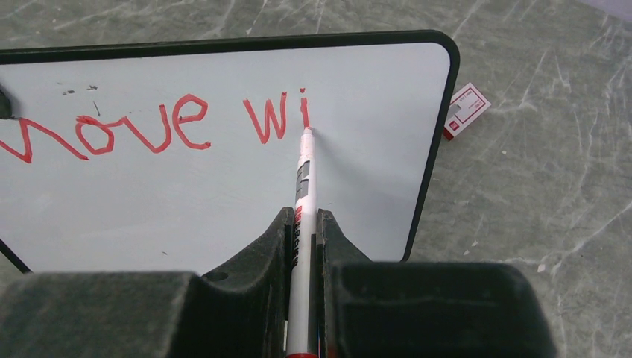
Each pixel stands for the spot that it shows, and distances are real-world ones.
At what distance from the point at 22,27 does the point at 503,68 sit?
563 millimetres

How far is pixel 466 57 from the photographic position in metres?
0.407

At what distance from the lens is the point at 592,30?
0.442 m

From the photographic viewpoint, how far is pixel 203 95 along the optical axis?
173mm

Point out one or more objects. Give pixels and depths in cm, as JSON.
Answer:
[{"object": "red marker", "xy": [304, 168], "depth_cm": 16.1}]

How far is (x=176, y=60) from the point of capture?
0.160 metres

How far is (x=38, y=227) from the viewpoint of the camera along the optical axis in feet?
0.697

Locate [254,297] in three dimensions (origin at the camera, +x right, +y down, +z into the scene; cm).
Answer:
(-1.3, 2.3, 6.0)

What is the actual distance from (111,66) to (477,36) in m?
0.422

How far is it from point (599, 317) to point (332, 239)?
1.307ft

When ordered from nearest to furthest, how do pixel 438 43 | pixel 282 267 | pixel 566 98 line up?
pixel 282 267 < pixel 438 43 < pixel 566 98

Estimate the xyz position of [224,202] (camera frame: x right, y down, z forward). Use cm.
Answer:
(-6.7, 1.7, 22.3)

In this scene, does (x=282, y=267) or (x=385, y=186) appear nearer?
(x=282, y=267)

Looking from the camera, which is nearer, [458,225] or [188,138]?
[188,138]

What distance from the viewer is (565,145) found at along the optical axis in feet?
1.282

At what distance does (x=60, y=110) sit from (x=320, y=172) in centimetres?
14.9

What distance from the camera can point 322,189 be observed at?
0.753 ft

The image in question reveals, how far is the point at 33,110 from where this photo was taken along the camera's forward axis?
0.165m
